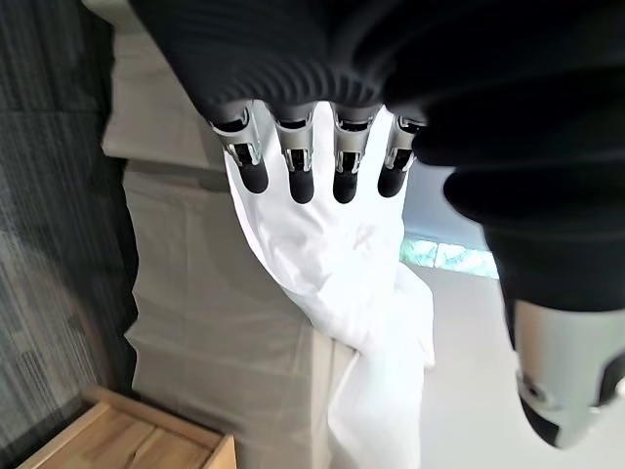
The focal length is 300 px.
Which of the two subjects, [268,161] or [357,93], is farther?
[268,161]

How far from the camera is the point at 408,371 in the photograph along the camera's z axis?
877 millimetres

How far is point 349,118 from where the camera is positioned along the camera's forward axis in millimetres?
114

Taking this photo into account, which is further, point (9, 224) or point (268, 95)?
point (9, 224)

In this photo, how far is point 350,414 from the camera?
716 mm

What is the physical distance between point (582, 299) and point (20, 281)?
0.792 m

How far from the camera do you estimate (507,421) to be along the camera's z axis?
2.968 feet

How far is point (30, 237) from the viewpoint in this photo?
568 mm

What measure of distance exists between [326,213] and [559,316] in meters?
0.359

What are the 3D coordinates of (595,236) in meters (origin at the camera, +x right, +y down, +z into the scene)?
(0.049, -0.003, 0.054)

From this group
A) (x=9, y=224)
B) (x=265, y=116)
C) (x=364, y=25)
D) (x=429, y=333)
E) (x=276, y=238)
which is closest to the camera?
(x=364, y=25)

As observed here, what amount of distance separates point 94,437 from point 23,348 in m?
0.222

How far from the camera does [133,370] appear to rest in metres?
0.827

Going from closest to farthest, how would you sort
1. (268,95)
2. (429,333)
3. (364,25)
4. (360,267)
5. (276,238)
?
(364,25)
(268,95)
(276,238)
(360,267)
(429,333)

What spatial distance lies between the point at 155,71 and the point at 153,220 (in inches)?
9.00

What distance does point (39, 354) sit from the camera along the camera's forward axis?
2.023 feet

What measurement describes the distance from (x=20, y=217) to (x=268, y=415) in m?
0.590

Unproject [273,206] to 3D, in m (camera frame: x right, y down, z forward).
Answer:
(-0.060, -0.060, 0.401)

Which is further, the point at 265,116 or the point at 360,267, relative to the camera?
the point at 360,267

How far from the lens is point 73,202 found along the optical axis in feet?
2.041

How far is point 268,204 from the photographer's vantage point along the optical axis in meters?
0.400

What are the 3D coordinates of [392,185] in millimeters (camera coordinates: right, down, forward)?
(41, -37, 171)

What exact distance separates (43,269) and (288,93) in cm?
74.6
